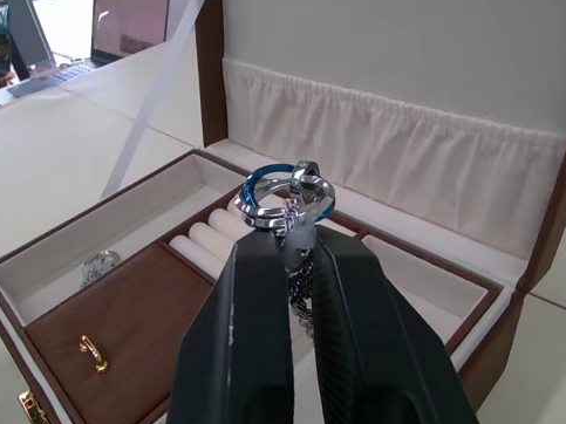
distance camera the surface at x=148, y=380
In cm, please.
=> about 17.5 cm
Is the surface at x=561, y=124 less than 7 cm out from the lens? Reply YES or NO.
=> NO
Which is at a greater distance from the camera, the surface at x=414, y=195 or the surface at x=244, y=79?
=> the surface at x=244, y=79
